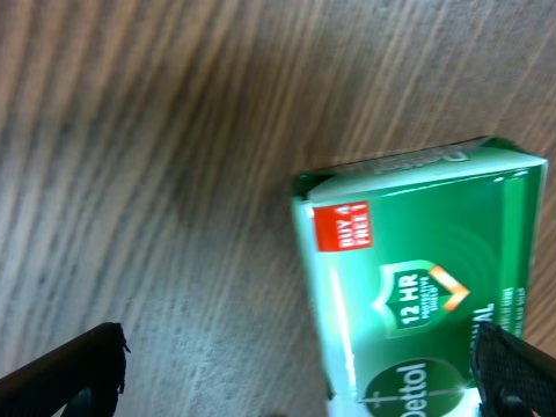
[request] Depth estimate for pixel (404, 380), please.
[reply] 4.0 in
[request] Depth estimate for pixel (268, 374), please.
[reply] 5.6 in
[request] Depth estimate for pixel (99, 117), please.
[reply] 4.2 in
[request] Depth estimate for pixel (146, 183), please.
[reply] 4.5 in
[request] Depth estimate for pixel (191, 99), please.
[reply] 4.1 in
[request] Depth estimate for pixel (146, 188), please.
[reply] 4.5 in
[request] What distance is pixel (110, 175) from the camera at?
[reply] 4.5 in
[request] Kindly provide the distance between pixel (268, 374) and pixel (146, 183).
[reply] 3.3 in
